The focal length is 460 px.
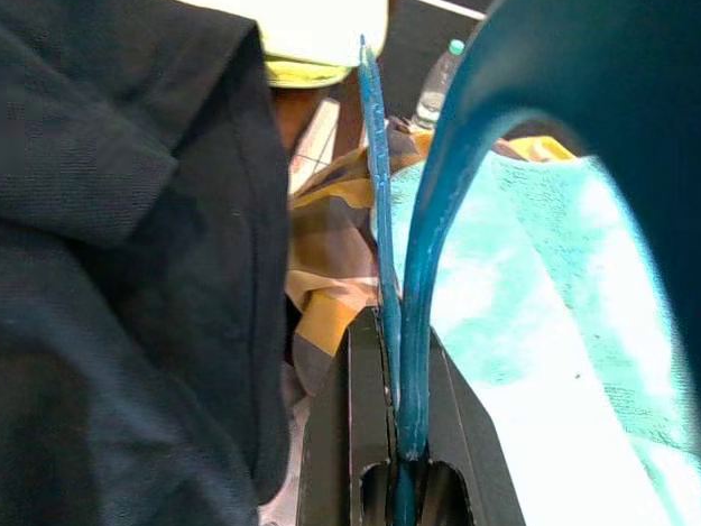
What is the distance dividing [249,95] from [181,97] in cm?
3.5

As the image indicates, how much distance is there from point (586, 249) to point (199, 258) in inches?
8.28

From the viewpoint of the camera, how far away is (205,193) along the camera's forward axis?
172 millimetres

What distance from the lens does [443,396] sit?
3.02 inches

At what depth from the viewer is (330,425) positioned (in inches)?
2.78

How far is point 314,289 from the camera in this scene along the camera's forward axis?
28.9 cm

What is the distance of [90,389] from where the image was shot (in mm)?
114

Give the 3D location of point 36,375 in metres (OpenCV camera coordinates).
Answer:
(-0.077, 0.027, 0.110)

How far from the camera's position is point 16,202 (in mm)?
120

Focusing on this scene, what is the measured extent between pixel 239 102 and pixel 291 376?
0.17m

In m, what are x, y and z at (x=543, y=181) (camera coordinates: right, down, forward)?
(0.119, -0.051, 0.280)

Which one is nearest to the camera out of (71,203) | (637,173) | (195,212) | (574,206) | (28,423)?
(637,173)

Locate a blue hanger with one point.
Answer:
[384,276]

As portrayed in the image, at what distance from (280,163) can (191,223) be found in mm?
59

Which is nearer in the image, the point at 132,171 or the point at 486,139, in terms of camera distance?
the point at 486,139

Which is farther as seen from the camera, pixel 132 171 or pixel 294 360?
pixel 294 360

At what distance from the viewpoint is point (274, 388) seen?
0.610 feet

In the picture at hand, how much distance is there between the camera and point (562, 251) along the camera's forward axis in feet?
0.82
